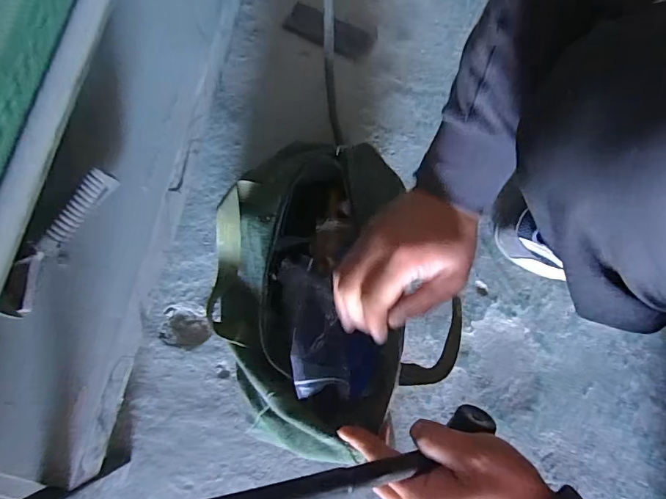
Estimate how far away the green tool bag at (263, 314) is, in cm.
47.3
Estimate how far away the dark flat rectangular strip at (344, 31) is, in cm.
61.9
